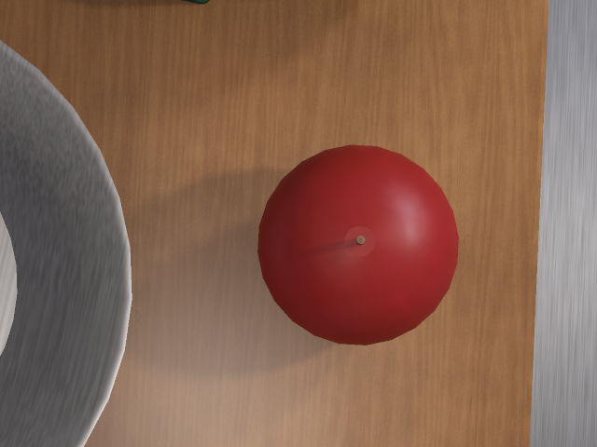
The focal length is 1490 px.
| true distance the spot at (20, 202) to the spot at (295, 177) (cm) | 10 |
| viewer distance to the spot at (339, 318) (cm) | 47 |
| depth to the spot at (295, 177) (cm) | 48 |
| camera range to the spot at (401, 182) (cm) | 47 |
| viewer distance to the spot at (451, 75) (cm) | 53 |
